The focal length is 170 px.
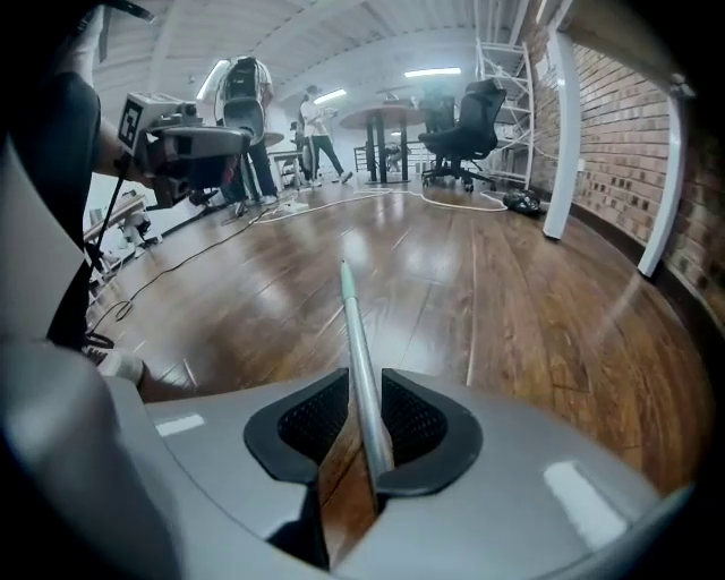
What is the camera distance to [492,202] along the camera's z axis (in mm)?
765

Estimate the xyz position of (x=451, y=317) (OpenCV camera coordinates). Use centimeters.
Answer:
(10.8, 4.0, 19.7)

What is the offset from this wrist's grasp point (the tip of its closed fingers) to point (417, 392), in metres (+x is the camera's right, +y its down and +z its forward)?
(0.032, -0.002, -0.035)

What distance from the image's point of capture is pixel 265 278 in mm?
315

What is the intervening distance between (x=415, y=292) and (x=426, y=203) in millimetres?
657

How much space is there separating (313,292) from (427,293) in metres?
0.173

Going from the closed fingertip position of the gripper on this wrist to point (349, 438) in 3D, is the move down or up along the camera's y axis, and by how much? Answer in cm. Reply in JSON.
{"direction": "down", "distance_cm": 7.0}

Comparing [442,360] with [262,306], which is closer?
[442,360]

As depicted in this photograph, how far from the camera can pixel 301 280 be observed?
0.295m

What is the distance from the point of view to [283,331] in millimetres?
203

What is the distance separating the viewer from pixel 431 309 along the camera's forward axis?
0.693ft

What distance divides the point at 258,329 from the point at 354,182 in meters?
2.038

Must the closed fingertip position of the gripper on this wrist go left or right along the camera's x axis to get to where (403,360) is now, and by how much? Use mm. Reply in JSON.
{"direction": "right", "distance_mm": 46}

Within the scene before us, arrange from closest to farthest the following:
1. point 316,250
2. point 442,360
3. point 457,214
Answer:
point 442,360
point 316,250
point 457,214

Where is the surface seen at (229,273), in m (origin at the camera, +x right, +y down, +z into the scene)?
(-0.327, -0.029, 0.351)

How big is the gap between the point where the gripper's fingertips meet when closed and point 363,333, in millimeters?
75

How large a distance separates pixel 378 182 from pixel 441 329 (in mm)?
1912

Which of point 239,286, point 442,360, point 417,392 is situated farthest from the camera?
point 239,286

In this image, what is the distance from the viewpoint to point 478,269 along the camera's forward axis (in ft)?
0.901

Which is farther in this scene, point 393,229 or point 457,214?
point 457,214

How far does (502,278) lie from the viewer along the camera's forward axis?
0.814 feet

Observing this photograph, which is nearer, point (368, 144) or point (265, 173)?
point (265, 173)

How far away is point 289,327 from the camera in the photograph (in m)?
0.207

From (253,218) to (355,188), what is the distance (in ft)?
2.822

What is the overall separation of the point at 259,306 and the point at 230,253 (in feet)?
1.205

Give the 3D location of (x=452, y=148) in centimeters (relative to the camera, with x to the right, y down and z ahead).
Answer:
(70.9, -109.9, 106.5)

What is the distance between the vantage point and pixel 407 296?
237mm
